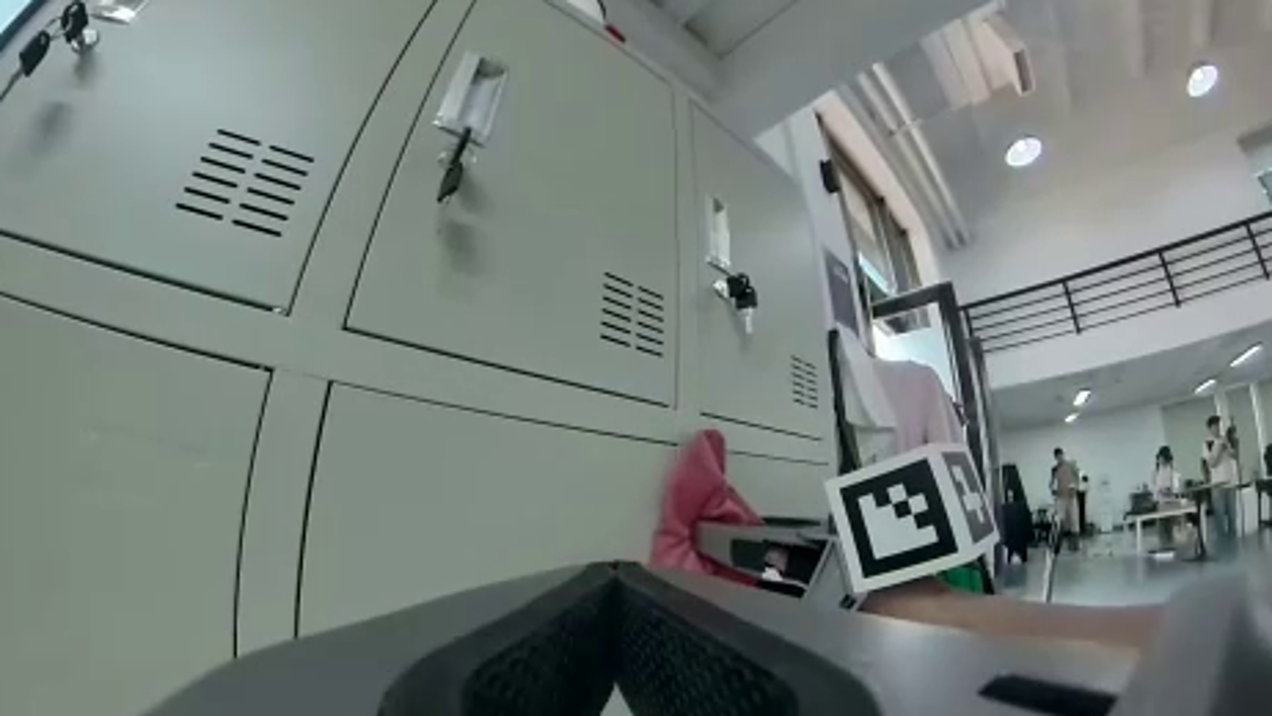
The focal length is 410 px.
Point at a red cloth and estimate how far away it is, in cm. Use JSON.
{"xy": [697, 491], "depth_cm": 31.5}
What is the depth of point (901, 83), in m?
2.871
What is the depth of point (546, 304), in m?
0.299
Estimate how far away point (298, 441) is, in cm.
18.8
